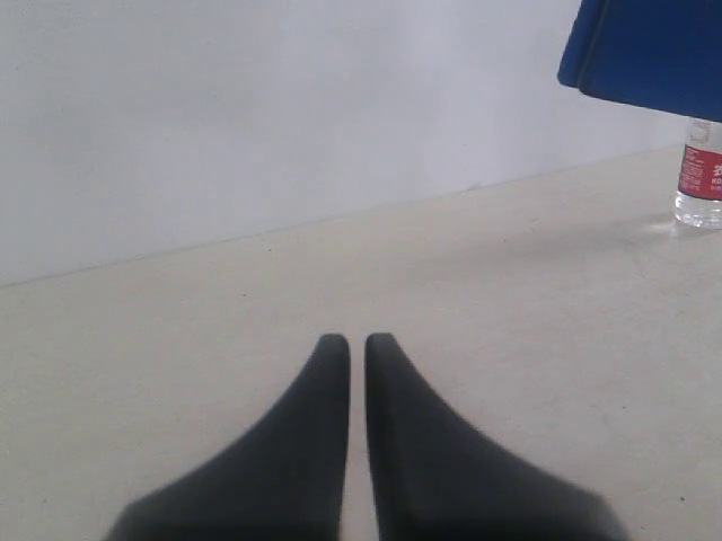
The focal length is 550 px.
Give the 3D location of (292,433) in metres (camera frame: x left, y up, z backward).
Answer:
(0.009, -0.025, -0.075)

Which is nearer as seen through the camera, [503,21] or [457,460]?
[457,460]

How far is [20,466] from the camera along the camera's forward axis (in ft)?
1.268

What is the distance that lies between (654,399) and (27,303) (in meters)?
0.581

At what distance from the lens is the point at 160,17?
52.0cm

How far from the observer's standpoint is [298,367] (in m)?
0.459

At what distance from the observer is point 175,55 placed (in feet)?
1.775

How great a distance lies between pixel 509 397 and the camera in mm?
413

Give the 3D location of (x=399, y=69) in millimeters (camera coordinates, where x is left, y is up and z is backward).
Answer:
(-46, 198, -626)

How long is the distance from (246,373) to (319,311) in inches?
3.92

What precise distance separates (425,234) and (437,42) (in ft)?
0.714

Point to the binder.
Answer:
(649, 51)

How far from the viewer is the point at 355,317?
516 millimetres

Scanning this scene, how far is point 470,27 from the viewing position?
2.067ft

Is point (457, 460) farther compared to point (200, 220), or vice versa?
point (200, 220)

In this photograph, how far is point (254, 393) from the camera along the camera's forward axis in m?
0.435

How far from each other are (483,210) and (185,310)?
0.379m

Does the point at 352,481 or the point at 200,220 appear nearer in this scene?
the point at 352,481
